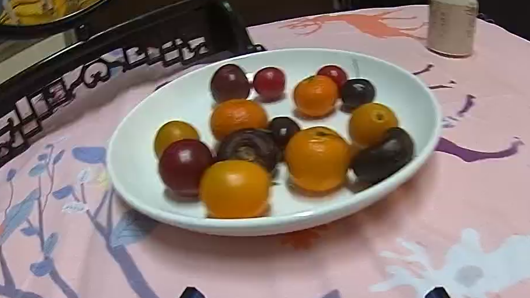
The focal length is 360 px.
closer: the orange seen at (317, 154) or the white oval plate ... the orange
straight-line distance the orange seen at (317, 154) to the white oval plate seen at (185, 100) ... 18.4 cm
the orange seen at (317, 154) span across ... 3.8 cm
